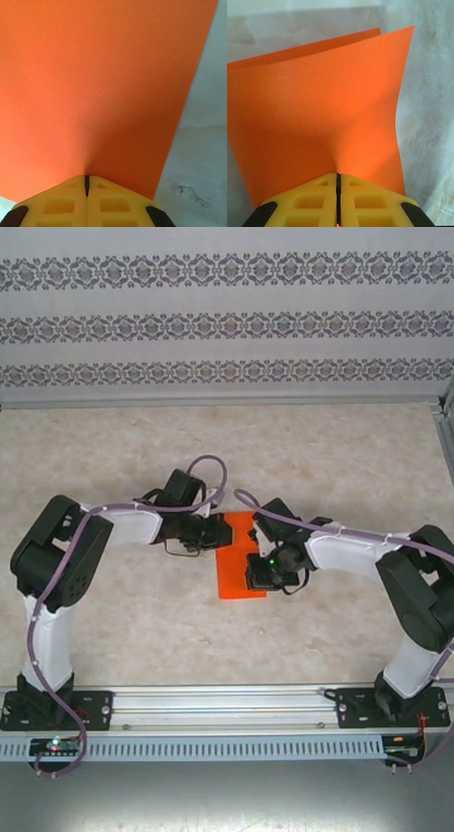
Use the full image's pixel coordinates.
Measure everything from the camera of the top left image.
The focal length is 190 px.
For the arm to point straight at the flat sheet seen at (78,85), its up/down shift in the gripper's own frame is 4.9 centimeters up.
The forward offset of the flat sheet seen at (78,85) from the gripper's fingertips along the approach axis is 0.8 centimeters.
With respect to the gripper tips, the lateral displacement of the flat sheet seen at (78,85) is 0.4 centimeters to the left.
